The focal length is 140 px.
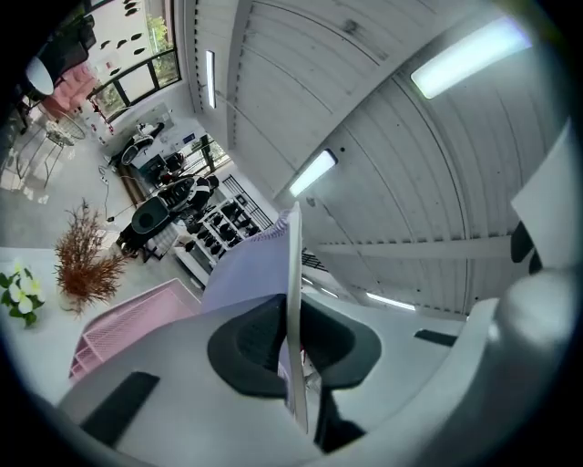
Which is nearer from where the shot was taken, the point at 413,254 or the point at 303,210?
the point at 413,254

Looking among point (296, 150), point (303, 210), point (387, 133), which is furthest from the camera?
point (303, 210)

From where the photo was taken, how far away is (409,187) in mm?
1212

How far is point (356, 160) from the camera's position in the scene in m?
1.48

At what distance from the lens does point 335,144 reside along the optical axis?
151.9cm

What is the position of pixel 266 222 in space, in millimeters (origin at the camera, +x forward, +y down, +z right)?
(9476, -610, -1646)

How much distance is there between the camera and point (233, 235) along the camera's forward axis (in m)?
2.81

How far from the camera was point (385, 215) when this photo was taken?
1712 millimetres

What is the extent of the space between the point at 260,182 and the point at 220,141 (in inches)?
67.69

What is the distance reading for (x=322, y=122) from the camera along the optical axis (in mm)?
1406

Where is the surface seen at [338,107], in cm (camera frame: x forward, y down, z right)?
(112.5, -131.3, 51.3)

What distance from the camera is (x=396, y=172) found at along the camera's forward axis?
1.22 metres

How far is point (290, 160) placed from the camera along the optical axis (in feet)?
7.69

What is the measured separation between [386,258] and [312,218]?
1794mm

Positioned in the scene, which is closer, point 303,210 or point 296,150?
point 296,150

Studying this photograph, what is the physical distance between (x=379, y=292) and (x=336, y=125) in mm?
4033

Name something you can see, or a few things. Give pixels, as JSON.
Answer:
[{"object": "organizer", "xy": [127, 319]}, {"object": "notebook", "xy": [244, 266]}]

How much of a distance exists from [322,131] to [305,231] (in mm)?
2902
